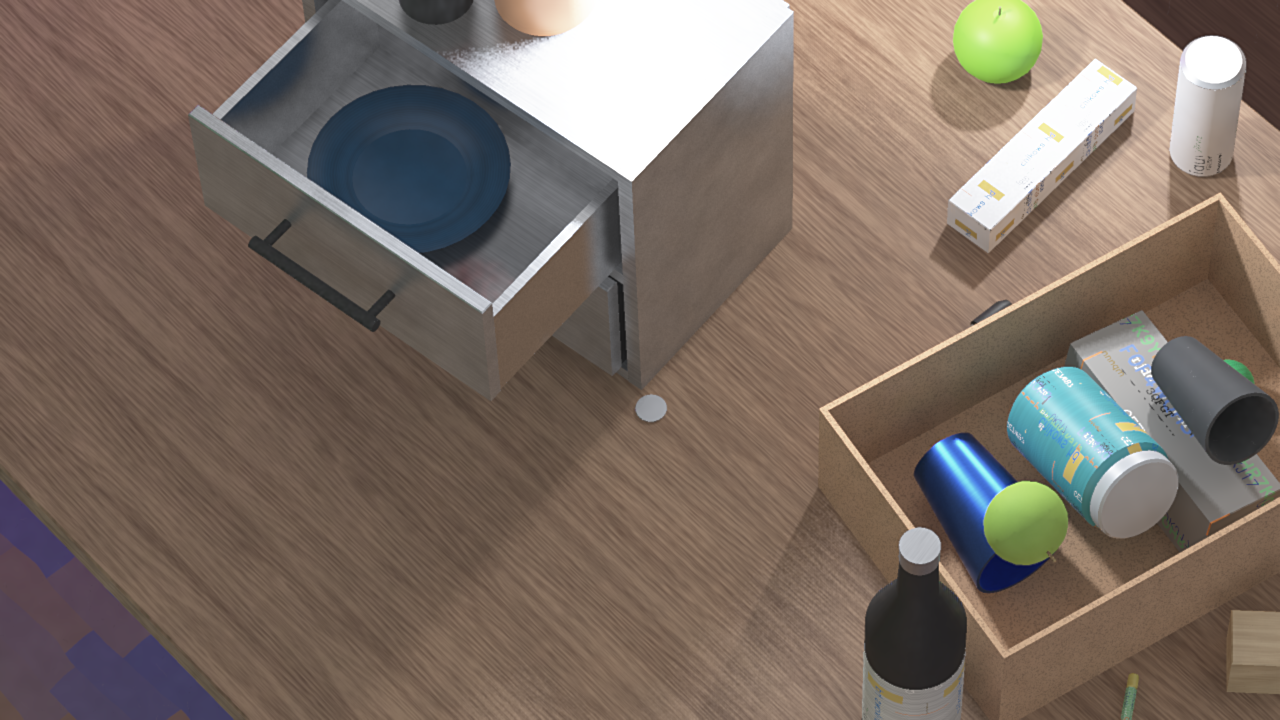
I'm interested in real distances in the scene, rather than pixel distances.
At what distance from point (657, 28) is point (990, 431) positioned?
17.33 inches

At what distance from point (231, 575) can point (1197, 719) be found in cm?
77.0

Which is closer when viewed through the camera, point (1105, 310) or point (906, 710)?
point (906, 710)

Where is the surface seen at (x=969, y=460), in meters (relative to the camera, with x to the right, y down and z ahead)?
(0.259, 0.079, 3.713)

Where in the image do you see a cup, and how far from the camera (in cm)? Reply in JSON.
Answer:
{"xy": [964, 503], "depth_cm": 369.5}

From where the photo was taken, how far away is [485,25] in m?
3.67

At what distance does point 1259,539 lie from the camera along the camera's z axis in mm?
3666

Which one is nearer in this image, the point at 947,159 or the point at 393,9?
the point at 393,9

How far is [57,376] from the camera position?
3.86 meters

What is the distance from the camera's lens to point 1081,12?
4031 millimetres

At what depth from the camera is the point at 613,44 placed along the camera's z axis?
3652 millimetres

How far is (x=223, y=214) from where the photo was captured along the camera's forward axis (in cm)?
374.3

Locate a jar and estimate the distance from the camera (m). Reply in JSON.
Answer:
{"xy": [1092, 452], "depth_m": 3.652}

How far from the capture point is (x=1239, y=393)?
11.952 ft

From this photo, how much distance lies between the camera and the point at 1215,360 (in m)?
3.69

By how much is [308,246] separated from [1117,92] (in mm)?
721

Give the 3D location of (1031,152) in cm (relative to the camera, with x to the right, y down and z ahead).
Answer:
(32.4, -17.2, 391.4)

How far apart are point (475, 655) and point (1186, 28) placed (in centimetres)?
118.5
